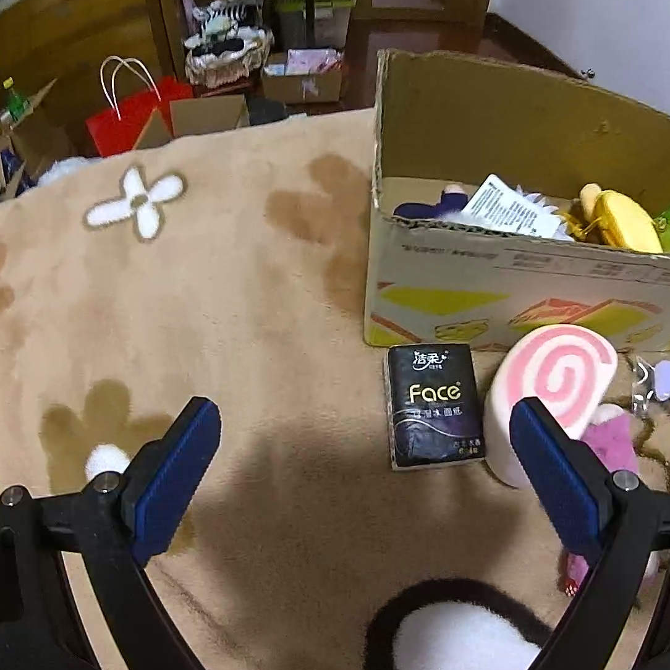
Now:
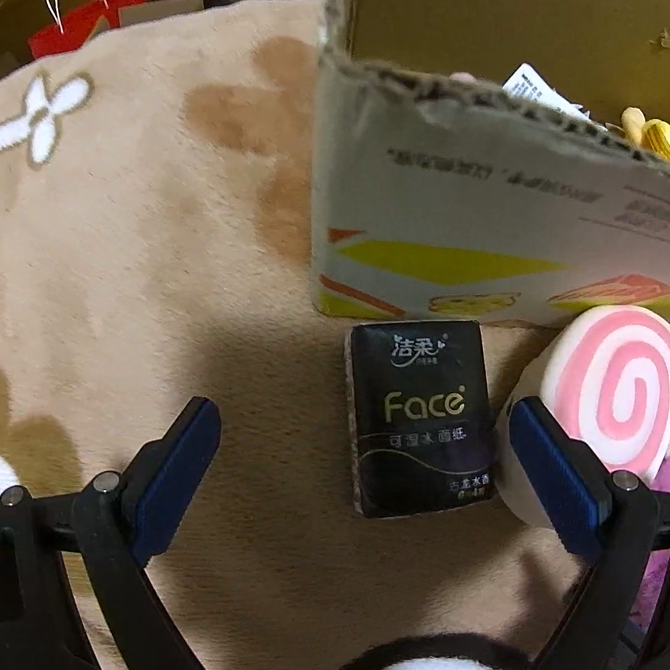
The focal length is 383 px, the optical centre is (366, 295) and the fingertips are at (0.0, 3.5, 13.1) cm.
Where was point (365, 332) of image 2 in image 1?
[396, 351]
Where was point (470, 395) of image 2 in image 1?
[464, 387]
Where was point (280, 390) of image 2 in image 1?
[342, 392]
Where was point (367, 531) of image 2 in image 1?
[400, 486]
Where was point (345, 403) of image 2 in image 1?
[385, 397]
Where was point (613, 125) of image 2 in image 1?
[571, 200]
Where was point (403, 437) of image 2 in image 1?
[421, 412]
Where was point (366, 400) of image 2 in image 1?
[397, 391]
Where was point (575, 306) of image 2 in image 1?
[526, 328]
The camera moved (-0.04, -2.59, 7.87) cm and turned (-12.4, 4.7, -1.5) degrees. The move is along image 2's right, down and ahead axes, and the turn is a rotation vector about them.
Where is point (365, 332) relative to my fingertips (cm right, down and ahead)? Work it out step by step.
In image 1: (396, 351)
Lens distortion: small
Without the rotation = (396, 351) rotated by (12.4, -4.7, 1.5) degrees = (364, 268)
Parallax in y = 268 - 332 = -64 px
Pixels from centre = 268 - 295 = -27 px
Depth = (focal length * move down - pixels from centre * move ahead) / parallax = (383 * (-2.59) - (-27) * 7.87) / (-64) = (-991.97 - (-212.49)) / (-64) = -779.48 / (-64) = 12.2 cm
Right of the camera = (x - centre x) * depth / focal length = (365 - 366) * 12.2 / 383 = 0.0 cm
Down from the camera = (y - centre y) * depth / focal length = (332 - 295) * 12.2 / 383 = 1.2 cm
From the fingertips = (right, down, depth) - fingertips = (0.0, 1.2, 12.2) - (0.0, 3.5, 13.1) = (0.0, -2.3, -0.9) cm
Between the fingers? no
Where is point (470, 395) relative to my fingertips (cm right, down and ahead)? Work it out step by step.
In image 1: (464, 387)
Lens distortion: small
Without the rotation = (464, 387) rotated by (12.4, -4.7, 1.5) degrees = (428, 304)
Parallax in y = 304 - 395 = -91 px
Pixels from centre = 304 - 295 = 9 px
Depth = (focal length * move down - pixels from centre * move ahead) / parallax = (383 * (-2.59) - 9 * 7.87) / (-91) = (-991.97 - 70.83) / (-91) = -1062.8 / (-91) = 11.7 cm
Right of the camera ≈ 3.3 cm
Down from the camera ≈ 3.2 cm
From the fingertips = (right, down, depth) - fingertips = (3.3, 3.2, 11.7) - (0.0, 3.5, 13.1) = (3.3, -0.3, -1.4) cm
Between the fingers? maybe
